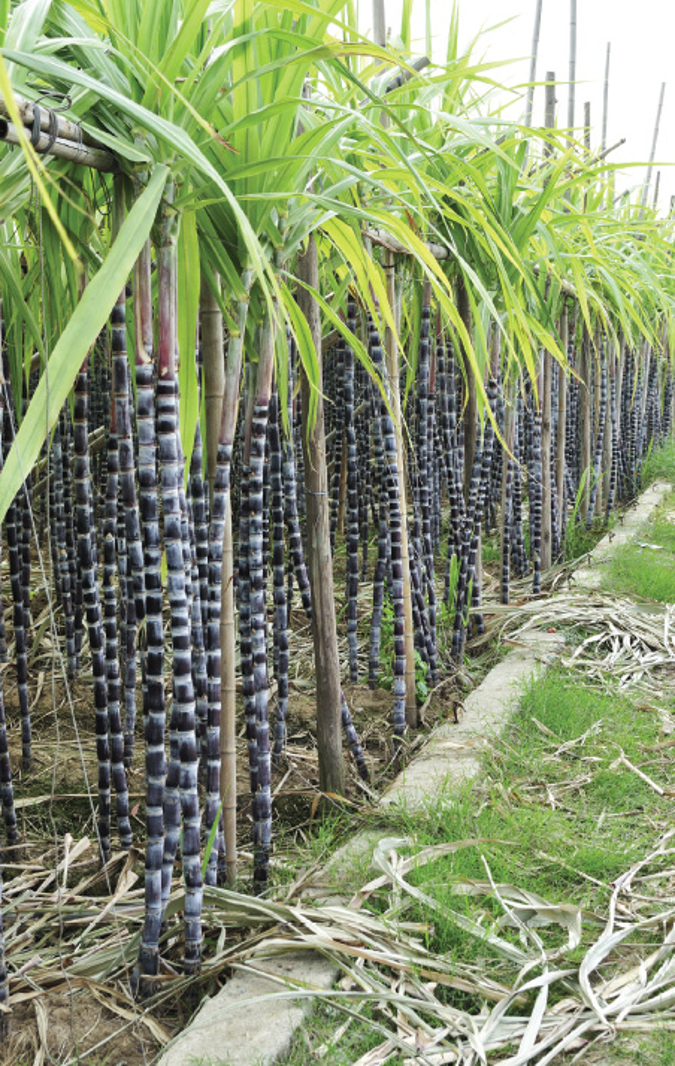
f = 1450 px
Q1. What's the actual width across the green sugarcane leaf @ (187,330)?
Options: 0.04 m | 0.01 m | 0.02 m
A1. 0.04 m

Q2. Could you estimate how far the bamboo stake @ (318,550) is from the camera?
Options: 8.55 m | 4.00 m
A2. 4.00 m

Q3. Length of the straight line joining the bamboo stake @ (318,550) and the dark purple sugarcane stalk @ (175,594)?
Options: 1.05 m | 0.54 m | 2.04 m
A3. 1.05 m

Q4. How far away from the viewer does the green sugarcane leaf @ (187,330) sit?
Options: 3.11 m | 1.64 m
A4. 3.11 m

